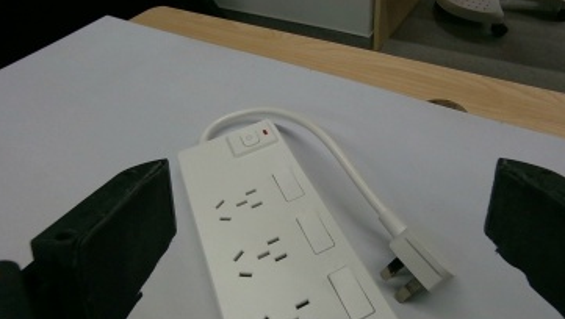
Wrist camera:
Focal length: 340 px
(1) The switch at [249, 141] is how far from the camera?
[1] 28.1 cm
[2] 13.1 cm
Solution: 1
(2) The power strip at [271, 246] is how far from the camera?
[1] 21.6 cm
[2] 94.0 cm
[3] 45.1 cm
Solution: 1
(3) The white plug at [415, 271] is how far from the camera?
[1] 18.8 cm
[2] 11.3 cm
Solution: 1
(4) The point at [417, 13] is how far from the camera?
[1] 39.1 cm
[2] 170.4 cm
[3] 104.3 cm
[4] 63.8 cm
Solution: 2
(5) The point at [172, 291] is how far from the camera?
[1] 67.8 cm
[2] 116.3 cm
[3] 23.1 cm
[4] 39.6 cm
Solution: 3
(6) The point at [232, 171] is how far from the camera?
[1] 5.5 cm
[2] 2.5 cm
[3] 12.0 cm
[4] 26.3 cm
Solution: 4
